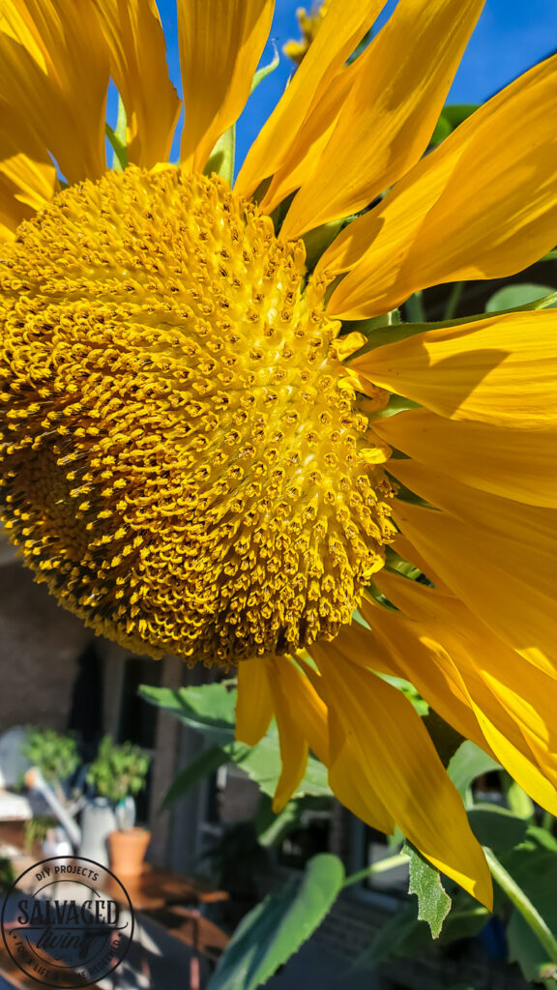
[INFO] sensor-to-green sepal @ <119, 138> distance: 347 millimeters
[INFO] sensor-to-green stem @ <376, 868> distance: 592 millimeters
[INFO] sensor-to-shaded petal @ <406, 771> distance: 337 millimeters
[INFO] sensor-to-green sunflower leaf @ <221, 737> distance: 491 millimeters
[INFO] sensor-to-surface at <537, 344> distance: 292 millimeters
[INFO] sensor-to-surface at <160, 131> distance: 342 millimeters
